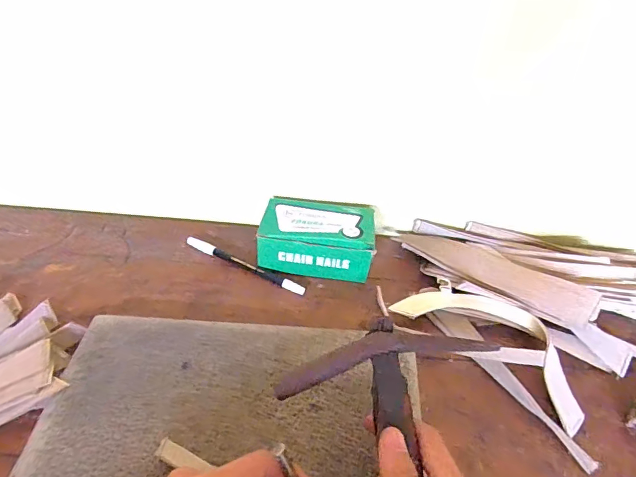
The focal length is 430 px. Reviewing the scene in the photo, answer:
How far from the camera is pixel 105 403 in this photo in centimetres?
33.7

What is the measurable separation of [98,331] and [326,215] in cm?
24.7

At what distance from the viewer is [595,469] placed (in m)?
0.33

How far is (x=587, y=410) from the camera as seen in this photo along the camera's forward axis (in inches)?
14.55

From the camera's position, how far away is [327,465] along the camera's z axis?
313mm

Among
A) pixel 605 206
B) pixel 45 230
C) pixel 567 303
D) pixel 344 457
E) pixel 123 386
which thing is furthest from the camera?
pixel 605 206

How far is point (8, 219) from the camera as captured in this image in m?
0.51

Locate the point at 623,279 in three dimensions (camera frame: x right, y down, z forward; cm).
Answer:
(31.5, 4.2, 44.0)

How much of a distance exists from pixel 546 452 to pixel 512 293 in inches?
5.72

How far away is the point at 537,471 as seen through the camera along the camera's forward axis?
333 mm

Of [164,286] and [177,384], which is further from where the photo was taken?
[164,286]

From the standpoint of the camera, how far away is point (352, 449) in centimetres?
31.8

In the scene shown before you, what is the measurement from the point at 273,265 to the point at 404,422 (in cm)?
22.1

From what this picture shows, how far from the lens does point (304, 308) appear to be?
1.421 ft

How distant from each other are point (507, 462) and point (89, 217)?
500 mm

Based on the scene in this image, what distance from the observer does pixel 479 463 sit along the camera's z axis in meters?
0.34

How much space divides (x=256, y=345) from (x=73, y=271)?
0.747 feet

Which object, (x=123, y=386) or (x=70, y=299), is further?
(x=70, y=299)

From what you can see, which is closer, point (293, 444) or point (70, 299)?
point (293, 444)

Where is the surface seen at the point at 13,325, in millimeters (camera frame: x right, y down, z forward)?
(-276, 79, 386)

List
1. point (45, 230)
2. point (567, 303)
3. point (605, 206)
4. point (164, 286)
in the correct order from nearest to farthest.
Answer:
point (567, 303) → point (164, 286) → point (45, 230) → point (605, 206)

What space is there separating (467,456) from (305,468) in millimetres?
132

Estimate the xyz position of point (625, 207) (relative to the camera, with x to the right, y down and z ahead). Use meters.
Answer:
(0.465, -0.047, 0.645)
